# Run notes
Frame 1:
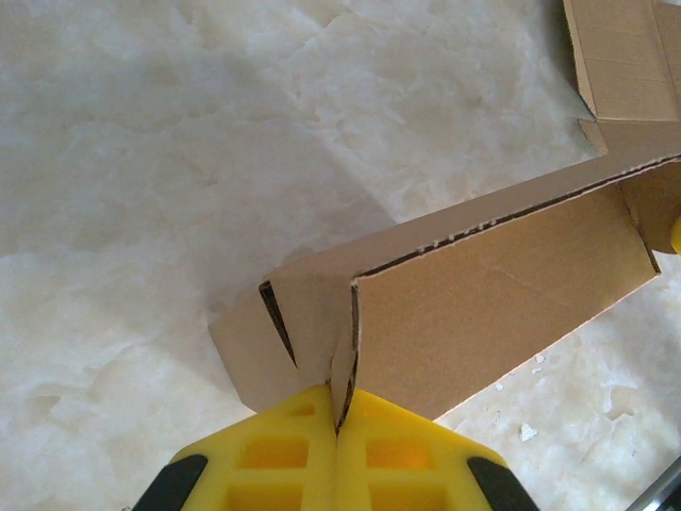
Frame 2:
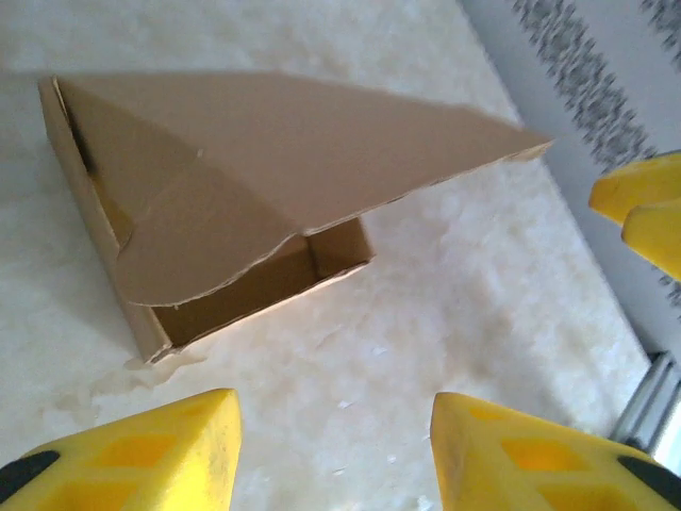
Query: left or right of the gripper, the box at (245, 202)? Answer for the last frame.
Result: left
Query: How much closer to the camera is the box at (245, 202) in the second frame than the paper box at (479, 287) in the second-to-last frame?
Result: 2.1 cm
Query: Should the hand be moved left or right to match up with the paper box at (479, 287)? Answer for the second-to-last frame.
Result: right
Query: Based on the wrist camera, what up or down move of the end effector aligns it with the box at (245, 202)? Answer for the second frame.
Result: up 3.8 cm
